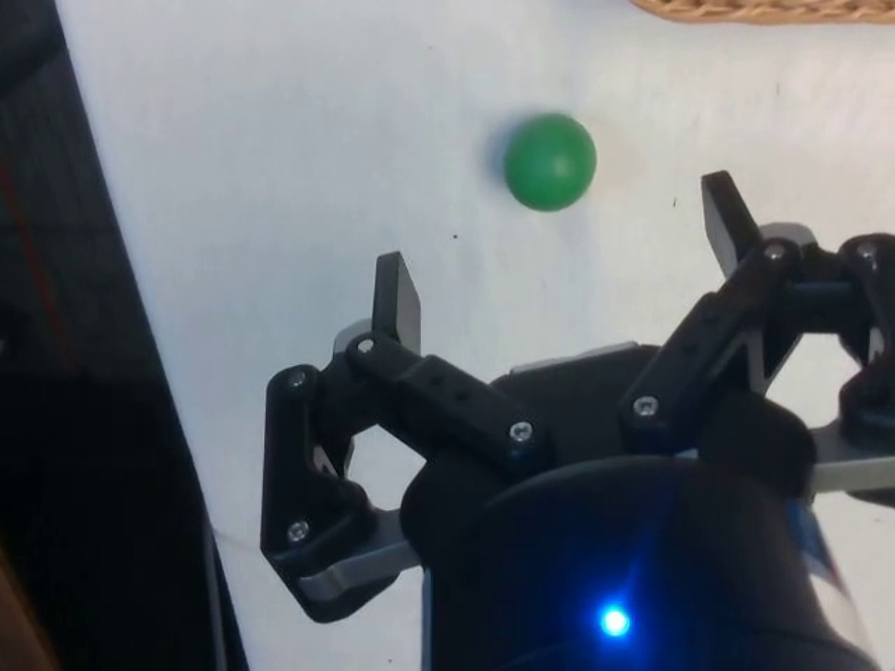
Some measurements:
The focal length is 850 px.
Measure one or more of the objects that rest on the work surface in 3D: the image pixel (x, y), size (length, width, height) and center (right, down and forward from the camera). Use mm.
1. green ball: [550, 161], [39, 38, 39], [47, -85, 396] mm

